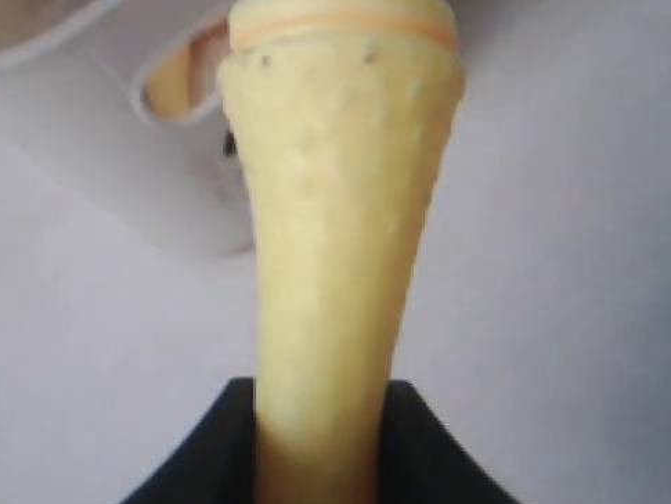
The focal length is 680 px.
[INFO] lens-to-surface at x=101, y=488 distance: 277 mm
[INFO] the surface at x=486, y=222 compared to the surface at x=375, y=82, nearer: The surface at x=375, y=82
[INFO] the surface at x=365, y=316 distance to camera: 94 mm
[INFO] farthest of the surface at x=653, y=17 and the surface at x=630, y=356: The surface at x=653, y=17
